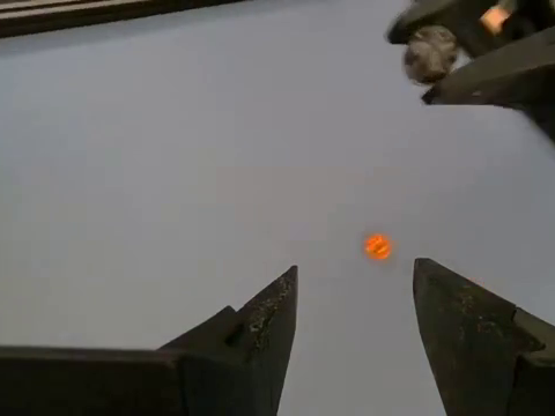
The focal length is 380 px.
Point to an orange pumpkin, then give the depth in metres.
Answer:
(376,246), 0.347 metres

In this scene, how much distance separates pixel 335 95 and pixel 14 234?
0.341m

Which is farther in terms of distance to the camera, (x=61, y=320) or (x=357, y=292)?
(x=357, y=292)

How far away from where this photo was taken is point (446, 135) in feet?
1.470

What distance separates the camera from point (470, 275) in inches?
13.86

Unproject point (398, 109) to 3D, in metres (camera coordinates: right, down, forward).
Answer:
(0.151, -0.123, 0.454)

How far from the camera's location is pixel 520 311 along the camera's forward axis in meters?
0.069

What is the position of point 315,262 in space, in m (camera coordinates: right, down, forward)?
(0.034, 0.049, 0.330)

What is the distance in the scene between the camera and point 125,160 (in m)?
0.346

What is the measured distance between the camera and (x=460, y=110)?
479 millimetres

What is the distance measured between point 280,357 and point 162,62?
40.2 cm

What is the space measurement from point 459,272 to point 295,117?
23.5 cm

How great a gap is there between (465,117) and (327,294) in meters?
0.321

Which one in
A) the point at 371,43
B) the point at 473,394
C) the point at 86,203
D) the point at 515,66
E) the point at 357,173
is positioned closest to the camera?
the point at 473,394

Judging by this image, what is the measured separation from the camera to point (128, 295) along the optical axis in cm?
29.0

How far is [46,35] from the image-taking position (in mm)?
401

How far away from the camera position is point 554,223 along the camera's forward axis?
408 millimetres
